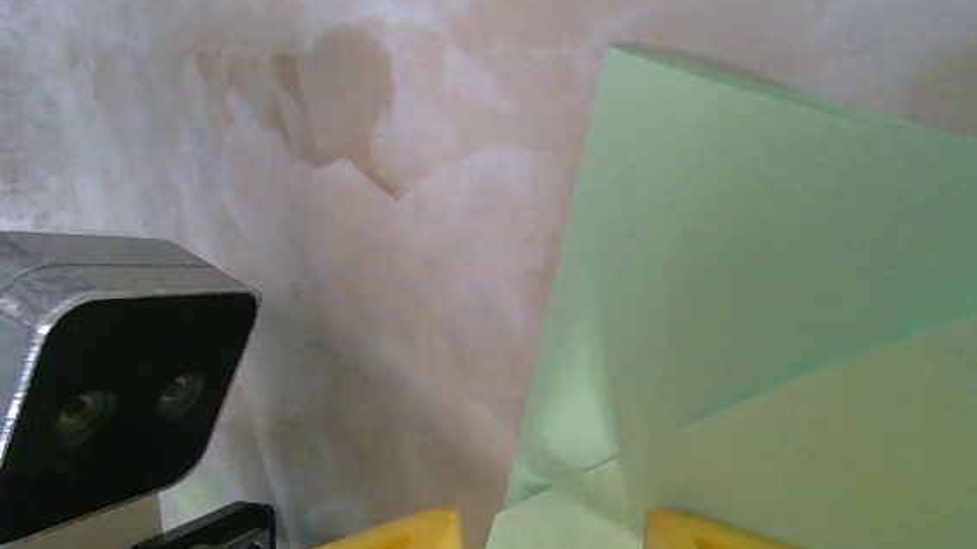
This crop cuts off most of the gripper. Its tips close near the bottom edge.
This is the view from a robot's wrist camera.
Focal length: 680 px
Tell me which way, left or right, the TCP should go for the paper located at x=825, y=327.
Going by the photo, right.
